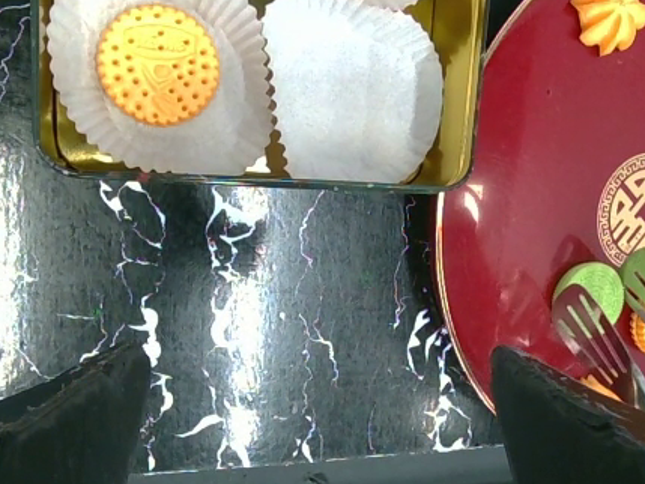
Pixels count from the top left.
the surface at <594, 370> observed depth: 33 cm
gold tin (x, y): <466, 50>
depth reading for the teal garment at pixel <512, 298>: not found
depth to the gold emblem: 35 cm
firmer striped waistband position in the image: no firmer striped waistband in this image
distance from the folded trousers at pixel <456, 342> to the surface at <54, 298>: no folded trousers in this image
